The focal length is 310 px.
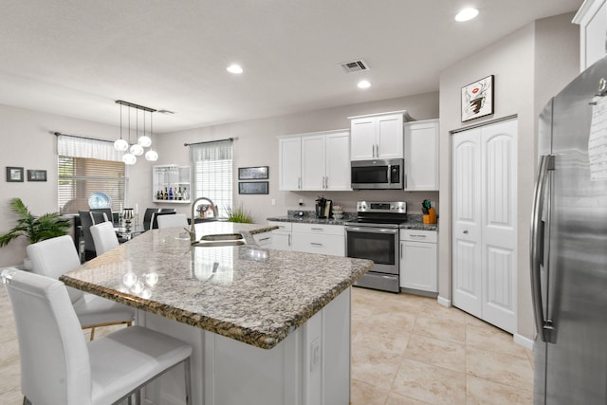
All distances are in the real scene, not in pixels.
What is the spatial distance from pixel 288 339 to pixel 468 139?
2.90 meters

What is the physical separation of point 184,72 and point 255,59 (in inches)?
35.6

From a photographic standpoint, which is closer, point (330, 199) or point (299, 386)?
point (299, 386)

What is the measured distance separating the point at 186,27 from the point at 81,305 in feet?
7.21

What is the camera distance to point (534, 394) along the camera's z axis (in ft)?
4.62

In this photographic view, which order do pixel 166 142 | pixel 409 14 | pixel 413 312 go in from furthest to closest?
pixel 166 142 > pixel 413 312 > pixel 409 14

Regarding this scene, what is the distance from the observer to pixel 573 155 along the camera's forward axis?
1012 millimetres

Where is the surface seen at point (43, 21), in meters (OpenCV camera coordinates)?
(-2.05, -1.43, 2.45)

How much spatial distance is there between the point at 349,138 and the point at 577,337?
146 inches

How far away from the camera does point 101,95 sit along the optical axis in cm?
425

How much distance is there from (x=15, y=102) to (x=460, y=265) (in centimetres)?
646

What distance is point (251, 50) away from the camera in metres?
2.98

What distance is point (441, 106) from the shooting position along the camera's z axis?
354cm

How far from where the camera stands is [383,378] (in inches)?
83.9

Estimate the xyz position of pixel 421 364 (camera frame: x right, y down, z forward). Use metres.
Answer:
(0.87, 1.20, 2.30)

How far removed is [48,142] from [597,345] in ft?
22.3

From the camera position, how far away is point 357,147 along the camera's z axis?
4.25m

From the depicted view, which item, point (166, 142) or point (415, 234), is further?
point (166, 142)

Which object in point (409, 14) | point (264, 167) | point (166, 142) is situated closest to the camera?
point (409, 14)

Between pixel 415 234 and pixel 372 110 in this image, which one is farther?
pixel 372 110

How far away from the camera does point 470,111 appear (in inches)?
121

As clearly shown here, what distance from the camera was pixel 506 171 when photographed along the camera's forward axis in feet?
9.08

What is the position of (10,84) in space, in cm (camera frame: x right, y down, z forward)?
(-363, -146, 386)
